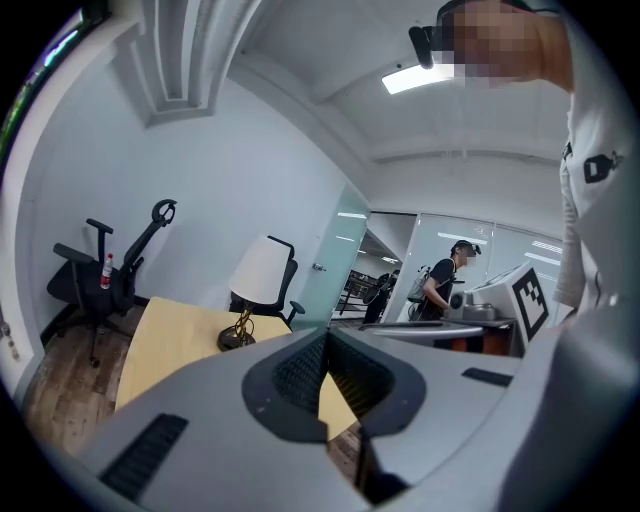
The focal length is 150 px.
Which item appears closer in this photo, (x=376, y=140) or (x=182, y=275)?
(x=182, y=275)

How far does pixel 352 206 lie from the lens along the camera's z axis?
2.354m

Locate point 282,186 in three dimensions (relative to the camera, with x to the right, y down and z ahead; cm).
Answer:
(-45.9, -78.3, 158.7)

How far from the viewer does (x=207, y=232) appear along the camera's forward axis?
4.008 ft

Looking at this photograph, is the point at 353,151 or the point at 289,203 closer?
the point at 289,203

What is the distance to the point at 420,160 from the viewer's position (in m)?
2.081

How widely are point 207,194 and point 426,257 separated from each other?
260.5 cm

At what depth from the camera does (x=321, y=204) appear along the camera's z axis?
6.489 feet

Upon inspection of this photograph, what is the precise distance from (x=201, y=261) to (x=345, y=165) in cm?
233.0

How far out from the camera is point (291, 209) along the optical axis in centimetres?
172.3

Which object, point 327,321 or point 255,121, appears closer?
point 255,121

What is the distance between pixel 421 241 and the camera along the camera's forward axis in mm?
1891

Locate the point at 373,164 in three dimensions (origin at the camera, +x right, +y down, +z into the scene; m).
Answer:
(0.954, -1.739, 2.544)

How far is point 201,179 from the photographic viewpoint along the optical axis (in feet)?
3.513

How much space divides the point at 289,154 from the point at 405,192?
186.4 cm

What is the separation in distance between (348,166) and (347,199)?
0.571 meters

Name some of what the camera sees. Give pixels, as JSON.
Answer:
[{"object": "person", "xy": [444, 276]}]

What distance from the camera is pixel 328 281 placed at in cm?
237.5
